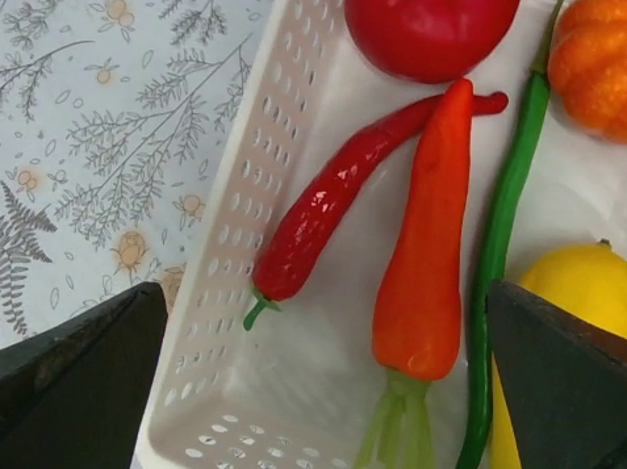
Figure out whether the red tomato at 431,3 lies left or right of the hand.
right
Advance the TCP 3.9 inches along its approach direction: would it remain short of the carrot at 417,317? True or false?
false
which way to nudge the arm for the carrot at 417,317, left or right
right
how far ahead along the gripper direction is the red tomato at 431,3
about 14.9 centimetres
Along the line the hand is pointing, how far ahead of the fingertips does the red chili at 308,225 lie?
about 9.7 centimetres
